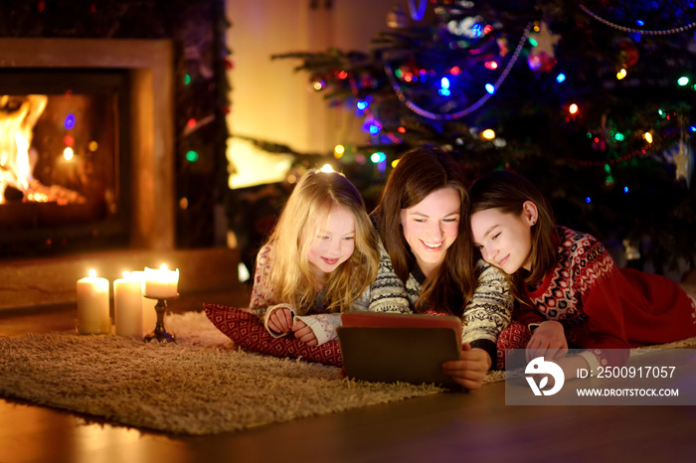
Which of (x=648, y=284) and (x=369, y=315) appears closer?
(x=369, y=315)

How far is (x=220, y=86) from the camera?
14.0 feet

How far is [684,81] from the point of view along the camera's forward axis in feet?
11.4

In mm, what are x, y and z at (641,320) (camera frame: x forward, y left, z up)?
(2611, -857, -260)

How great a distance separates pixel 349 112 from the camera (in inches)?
221

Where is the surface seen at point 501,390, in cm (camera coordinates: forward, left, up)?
(215, -37, -38)

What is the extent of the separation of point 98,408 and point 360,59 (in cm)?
248

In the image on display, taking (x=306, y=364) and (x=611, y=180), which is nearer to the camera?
(x=306, y=364)

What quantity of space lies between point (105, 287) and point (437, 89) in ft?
5.99

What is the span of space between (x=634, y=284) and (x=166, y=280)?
141cm

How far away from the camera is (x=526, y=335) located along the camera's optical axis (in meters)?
2.43

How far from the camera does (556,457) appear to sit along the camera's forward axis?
5.38 ft

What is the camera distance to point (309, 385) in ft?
7.00

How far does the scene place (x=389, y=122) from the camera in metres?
4.11

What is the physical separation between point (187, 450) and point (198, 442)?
0.17 ft

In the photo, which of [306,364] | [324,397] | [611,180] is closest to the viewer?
[324,397]

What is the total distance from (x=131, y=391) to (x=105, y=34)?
228cm

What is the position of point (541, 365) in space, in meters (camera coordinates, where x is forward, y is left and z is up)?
(2.21, -0.48, -0.33)

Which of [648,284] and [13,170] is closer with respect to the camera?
[648,284]

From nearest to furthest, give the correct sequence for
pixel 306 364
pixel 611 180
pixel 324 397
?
pixel 324 397, pixel 306 364, pixel 611 180

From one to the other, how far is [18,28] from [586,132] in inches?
92.9

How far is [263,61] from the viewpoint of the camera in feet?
17.5

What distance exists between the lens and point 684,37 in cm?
358
